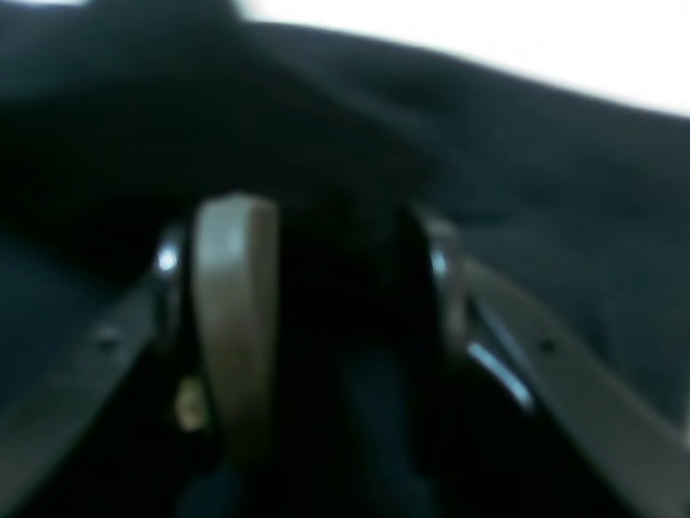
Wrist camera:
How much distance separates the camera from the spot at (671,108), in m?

0.172

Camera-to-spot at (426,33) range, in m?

0.179

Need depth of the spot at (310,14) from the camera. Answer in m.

0.180

